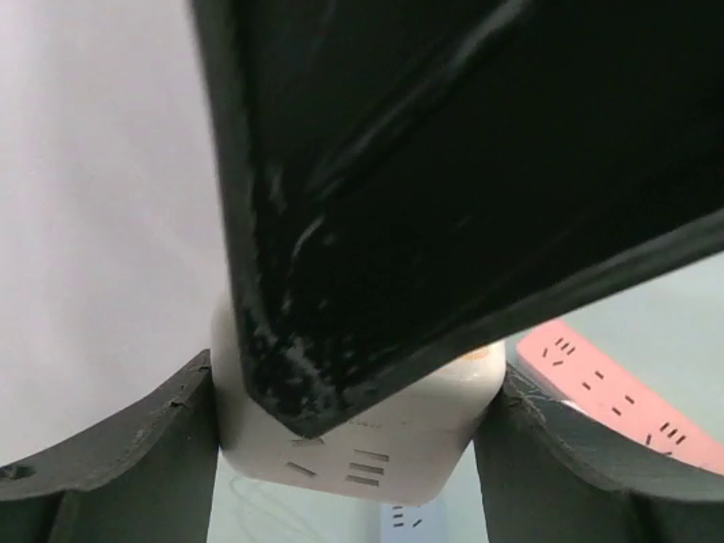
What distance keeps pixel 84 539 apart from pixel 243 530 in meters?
0.47

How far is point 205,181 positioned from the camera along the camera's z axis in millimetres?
576

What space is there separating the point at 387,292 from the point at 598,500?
0.04 metres

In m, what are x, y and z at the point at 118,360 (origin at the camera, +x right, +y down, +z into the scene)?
(-0.236, 0.087, 0.564)

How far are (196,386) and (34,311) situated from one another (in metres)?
0.45

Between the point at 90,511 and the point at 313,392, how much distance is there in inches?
1.20

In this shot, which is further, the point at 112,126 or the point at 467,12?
the point at 112,126

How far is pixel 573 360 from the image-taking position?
1.458 ft

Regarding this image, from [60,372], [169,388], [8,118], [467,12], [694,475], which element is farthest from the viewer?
[60,372]

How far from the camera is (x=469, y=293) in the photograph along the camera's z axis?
0.06m

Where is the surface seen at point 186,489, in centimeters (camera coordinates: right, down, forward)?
(-3.2, 4.0, 10.7)

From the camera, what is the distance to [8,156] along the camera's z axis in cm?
44.4

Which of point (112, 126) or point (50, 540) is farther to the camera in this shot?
point (112, 126)

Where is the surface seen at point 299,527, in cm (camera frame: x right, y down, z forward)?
(-5.2, 21.1, 47.5)

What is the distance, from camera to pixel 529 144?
52 millimetres

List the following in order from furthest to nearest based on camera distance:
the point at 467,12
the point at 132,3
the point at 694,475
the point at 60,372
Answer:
1. the point at 60,372
2. the point at 132,3
3. the point at 694,475
4. the point at 467,12

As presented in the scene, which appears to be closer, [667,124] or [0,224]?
[667,124]

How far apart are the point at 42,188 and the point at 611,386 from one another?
0.47 metres

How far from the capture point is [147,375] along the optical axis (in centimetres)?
59.4

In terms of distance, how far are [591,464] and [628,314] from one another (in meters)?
0.45

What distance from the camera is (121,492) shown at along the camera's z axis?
7.8 centimetres

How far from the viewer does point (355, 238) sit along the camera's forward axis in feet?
0.21

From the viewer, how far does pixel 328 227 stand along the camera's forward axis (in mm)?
63
